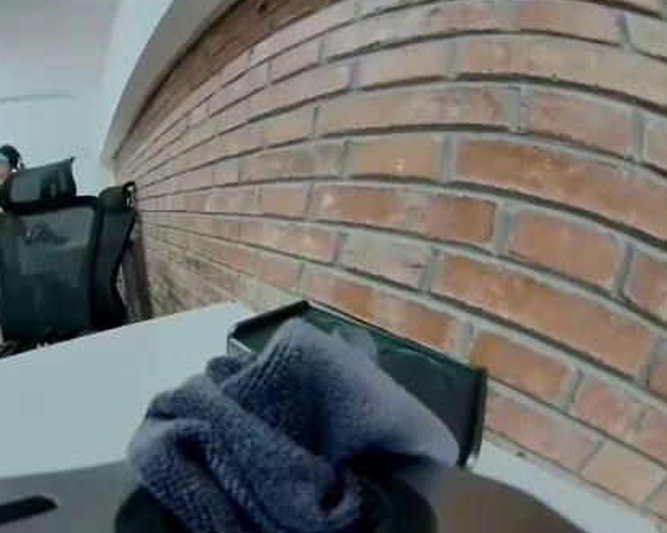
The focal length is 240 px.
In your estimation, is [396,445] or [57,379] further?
[57,379]

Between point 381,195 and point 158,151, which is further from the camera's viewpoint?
point 158,151

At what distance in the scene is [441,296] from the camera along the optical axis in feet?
0.86

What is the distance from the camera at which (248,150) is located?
439 millimetres

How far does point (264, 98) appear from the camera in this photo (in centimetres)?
40.0

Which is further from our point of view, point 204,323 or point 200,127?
point 200,127

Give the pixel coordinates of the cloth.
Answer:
(277, 456)

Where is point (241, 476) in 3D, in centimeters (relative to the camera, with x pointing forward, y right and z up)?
(4.8, -2.3, -5.7)

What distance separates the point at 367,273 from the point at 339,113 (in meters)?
0.22

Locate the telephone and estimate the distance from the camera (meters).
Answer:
(444, 376), 0.230 meters

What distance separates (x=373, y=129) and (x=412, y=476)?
328 millimetres

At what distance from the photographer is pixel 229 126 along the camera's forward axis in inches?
18.65

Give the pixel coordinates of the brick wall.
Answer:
(536,175)

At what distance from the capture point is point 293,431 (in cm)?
6.2

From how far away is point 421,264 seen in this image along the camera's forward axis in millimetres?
273

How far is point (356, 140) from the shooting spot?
1.010 feet

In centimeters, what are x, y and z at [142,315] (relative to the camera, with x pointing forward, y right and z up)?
(141.9, -139.9, -31.9)

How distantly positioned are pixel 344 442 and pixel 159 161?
1.09 metres

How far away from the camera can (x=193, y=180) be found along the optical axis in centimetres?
60.2

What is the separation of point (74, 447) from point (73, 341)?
0.24 metres
